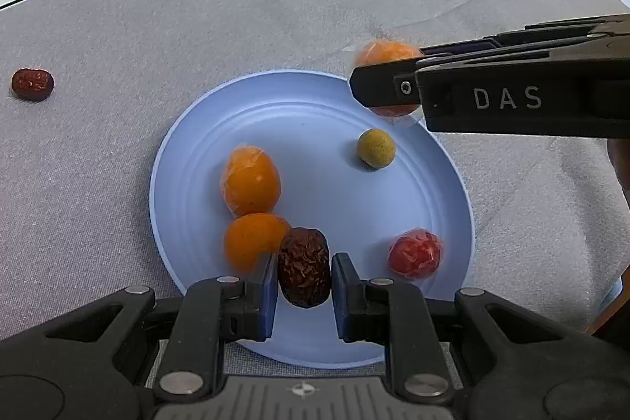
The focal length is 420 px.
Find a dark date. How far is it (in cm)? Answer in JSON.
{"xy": [304, 261], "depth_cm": 14.3}
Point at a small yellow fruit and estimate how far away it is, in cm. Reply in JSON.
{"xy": [375, 147], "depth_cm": 27.2}
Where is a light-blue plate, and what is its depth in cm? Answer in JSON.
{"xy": [304, 117], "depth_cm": 28.8}
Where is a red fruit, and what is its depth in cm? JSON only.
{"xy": [416, 253], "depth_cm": 22.9}
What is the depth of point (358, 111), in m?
0.30
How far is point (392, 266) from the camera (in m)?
0.24
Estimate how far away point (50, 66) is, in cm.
26.5
